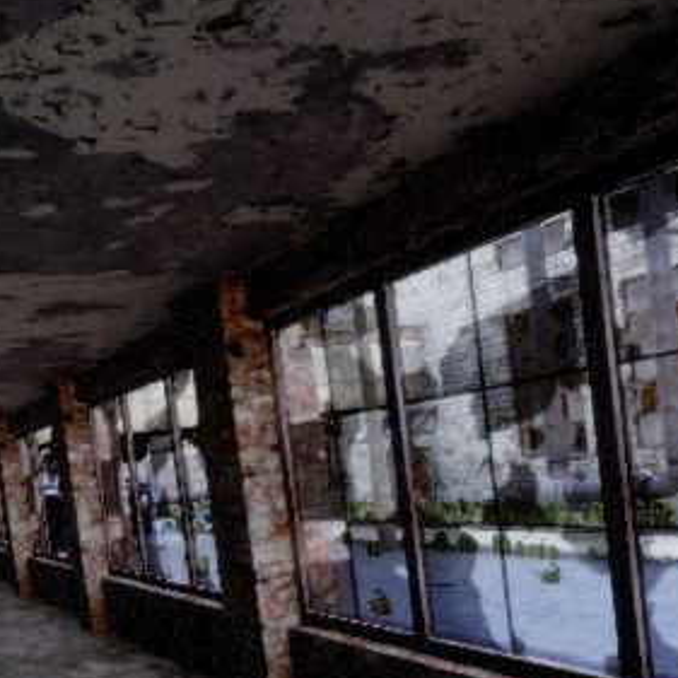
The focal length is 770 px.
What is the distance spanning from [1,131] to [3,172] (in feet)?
1.19

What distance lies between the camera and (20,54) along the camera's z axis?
2329 mm

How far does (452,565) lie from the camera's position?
60.1 ft

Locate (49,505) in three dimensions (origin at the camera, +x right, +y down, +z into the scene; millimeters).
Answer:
(-12238, 6922, 30498)

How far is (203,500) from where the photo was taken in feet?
170

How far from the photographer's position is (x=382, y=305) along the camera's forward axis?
4.60m

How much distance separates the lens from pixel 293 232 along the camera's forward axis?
4746 mm

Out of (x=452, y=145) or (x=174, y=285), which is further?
(x=174, y=285)

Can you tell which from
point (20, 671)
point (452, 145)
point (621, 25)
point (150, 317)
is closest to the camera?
point (621, 25)

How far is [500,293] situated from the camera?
3038 centimetres

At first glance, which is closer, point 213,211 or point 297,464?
point 213,211

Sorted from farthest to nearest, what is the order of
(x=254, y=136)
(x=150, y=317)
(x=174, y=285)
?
(x=150, y=317)
(x=174, y=285)
(x=254, y=136)

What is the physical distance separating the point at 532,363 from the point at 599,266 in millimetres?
29075

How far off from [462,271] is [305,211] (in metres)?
27.9

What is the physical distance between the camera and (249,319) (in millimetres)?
5584

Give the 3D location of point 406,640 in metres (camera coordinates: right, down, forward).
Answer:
(0.39, 1.77, 4.46)

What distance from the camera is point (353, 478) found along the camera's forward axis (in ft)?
123

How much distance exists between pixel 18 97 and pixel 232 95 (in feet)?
2.43

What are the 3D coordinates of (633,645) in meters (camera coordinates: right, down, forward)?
(1.19, 1.29, 3.33)

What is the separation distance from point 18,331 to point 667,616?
34.3ft

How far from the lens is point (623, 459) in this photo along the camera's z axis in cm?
342

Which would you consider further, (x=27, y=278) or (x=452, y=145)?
(x=27, y=278)

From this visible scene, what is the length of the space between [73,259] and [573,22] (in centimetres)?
268
